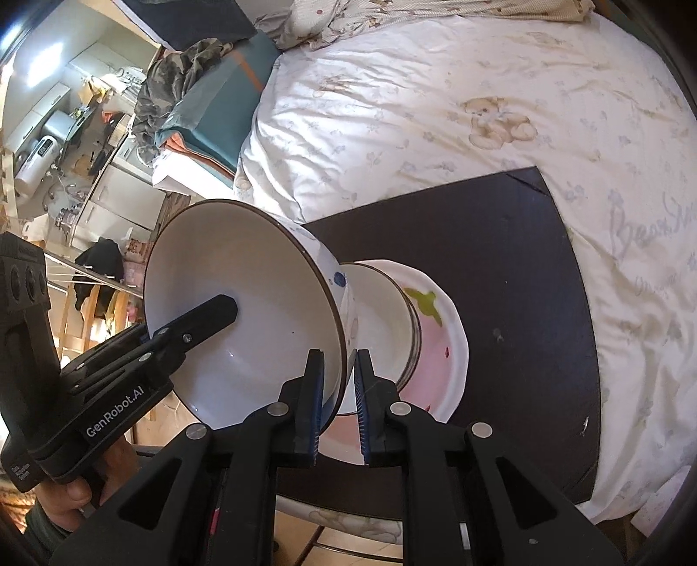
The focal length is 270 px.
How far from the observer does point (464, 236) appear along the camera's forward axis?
10.79 inches

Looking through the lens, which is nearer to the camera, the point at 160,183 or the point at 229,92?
the point at 229,92

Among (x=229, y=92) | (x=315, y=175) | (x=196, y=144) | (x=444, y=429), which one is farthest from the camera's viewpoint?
(x=229, y=92)

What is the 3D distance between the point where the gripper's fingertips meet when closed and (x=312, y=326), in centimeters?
2.3

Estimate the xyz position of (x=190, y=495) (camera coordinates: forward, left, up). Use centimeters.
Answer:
(4.0, 3.3, -4.7)

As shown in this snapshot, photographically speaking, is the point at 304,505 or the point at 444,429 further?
the point at 304,505

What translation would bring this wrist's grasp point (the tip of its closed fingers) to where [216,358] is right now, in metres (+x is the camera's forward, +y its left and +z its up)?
(0.019, 0.075, -0.005)

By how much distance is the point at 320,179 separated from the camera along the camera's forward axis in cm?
41.5

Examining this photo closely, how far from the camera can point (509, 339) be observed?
21.9 cm

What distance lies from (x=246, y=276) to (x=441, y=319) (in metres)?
0.17

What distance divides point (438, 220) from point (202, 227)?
0.27 m

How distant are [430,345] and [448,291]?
0.218 ft

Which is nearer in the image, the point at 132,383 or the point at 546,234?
the point at 132,383

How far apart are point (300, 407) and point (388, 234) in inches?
10.92

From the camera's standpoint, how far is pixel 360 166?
0.39m

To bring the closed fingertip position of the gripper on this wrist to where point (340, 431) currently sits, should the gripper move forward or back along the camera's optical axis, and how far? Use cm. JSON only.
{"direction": "forward", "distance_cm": 11.2}

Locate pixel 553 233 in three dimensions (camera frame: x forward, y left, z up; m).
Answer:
(0.219, -0.236, 0.062)

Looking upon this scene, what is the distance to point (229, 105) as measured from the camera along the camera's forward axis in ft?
1.80

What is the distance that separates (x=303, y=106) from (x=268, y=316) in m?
0.58

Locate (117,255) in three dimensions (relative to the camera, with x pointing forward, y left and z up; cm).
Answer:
(159.1, 175.5, 26.9)

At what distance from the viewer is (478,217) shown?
0.888 ft

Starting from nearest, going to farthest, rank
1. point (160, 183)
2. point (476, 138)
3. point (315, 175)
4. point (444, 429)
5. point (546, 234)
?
point (444, 429) → point (546, 234) → point (476, 138) → point (315, 175) → point (160, 183)

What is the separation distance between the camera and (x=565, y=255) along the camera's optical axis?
8.11 inches

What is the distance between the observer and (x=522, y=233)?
239 millimetres

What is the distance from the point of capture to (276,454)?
0.205 ft

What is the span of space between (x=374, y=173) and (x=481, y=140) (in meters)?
0.17

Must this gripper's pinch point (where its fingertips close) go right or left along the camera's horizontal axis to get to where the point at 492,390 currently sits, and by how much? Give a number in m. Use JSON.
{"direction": "right", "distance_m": 0.147}
